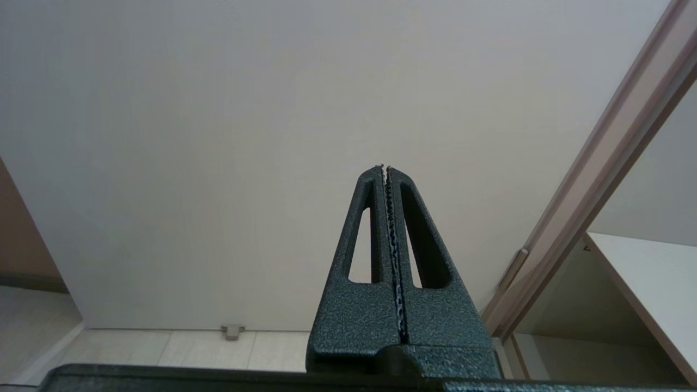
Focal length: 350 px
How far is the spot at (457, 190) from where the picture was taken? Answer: About 60.3 cm.
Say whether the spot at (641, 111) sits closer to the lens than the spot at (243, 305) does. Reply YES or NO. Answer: YES.
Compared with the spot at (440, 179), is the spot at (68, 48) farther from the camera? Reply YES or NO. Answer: NO.
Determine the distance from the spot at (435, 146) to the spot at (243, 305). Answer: About 53.7 cm.
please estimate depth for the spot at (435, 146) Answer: About 54.8 cm.
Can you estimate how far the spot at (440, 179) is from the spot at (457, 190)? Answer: About 4.1 cm.
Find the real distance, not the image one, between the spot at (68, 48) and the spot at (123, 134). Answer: About 12.2 cm.
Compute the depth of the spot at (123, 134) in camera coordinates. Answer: About 50.0 cm.
